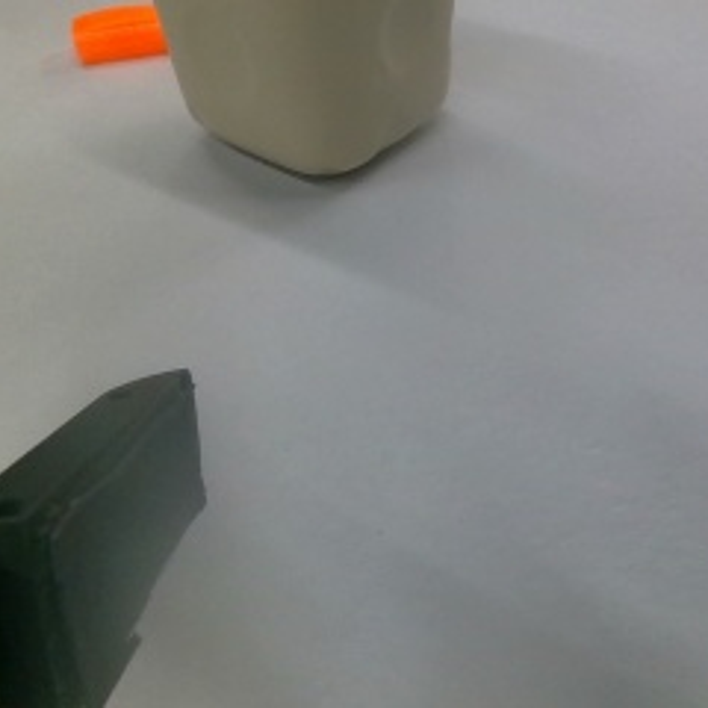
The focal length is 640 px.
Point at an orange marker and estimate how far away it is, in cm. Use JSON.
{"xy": [116, 33], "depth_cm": 28.1}
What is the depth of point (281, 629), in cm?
12.7
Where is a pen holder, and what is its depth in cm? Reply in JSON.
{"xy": [311, 78], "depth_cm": 19.3}
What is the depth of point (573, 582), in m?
0.134
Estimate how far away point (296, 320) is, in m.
0.183
